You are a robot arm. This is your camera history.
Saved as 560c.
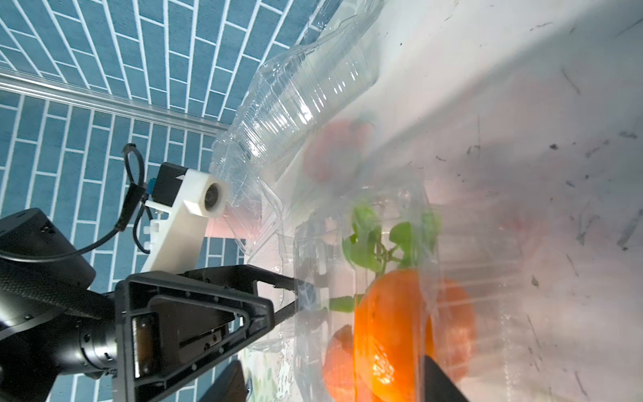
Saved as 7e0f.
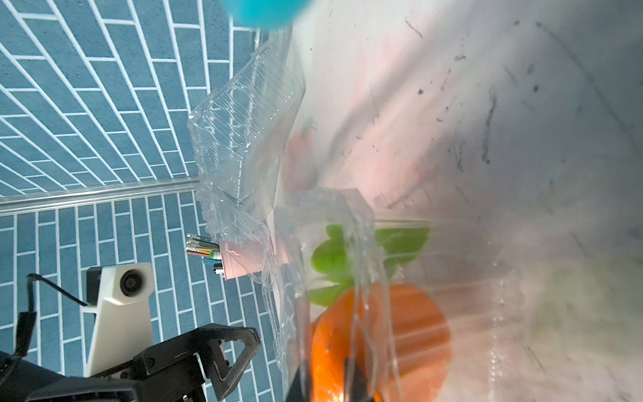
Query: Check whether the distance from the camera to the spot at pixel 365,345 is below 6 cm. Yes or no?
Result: No.
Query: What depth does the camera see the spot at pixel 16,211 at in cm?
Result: 69.3 cm.
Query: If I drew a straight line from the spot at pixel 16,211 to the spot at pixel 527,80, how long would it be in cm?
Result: 103.5 cm.
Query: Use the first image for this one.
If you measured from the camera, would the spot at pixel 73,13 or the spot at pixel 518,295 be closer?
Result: The spot at pixel 518,295.
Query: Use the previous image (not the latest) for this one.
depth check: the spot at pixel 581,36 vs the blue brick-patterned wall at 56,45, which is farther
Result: The blue brick-patterned wall at 56,45.
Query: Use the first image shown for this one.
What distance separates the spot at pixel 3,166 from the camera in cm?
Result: 59.6 cm.
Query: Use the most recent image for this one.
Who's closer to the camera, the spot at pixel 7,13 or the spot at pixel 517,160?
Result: The spot at pixel 517,160.
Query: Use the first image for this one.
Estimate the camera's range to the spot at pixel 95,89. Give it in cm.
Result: 65.8 cm.
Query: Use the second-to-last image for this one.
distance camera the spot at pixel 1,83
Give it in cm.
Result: 60.5 cm.
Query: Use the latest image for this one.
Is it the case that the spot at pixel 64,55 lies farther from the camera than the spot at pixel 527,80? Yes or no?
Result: Yes.
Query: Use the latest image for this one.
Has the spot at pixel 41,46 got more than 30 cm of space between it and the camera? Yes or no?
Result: Yes.
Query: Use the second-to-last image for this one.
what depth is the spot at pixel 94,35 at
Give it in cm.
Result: 49.9 cm.
